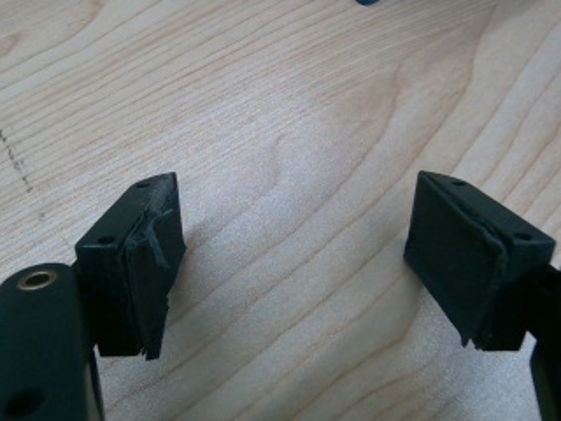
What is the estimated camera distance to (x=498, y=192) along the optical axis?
0.116 meters

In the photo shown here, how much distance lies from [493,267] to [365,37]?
0.108m

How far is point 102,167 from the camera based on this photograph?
0.117 meters

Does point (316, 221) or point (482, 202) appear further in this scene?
point (316, 221)

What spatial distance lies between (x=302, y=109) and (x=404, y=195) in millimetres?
44

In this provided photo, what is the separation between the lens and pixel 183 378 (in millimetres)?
92

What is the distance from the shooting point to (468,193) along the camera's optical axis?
0.259 feet

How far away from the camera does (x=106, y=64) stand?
13.5 centimetres

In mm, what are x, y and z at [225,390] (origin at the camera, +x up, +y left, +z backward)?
(-43, 13, -91)

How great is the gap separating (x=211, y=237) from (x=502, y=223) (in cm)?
7.1

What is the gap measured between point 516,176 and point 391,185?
0.039 meters

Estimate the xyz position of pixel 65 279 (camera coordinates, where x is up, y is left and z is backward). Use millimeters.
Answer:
(-12, 37, -64)

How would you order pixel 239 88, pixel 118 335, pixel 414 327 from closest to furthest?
pixel 118 335, pixel 414 327, pixel 239 88

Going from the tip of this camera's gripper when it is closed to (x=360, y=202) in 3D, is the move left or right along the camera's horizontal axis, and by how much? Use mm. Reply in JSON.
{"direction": "right", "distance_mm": 21}

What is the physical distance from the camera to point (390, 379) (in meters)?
0.093

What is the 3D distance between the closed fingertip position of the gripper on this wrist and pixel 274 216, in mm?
8

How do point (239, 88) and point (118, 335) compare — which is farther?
point (239, 88)

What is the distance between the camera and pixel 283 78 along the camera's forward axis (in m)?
0.134

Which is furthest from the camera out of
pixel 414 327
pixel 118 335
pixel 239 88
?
pixel 239 88

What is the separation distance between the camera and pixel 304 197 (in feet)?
0.374

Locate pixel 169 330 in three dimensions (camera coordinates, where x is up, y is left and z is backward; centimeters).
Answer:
(-3.1, 2.9, -9.7)

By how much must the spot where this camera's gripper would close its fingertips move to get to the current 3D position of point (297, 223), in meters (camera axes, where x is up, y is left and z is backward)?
(-0.008, -0.003, -0.003)

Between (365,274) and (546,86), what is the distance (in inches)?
3.86

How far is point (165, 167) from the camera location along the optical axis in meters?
0.117

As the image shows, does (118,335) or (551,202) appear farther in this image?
(551,202)

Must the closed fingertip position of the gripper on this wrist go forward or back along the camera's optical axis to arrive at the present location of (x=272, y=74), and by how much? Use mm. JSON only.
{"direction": "forward", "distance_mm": 27}
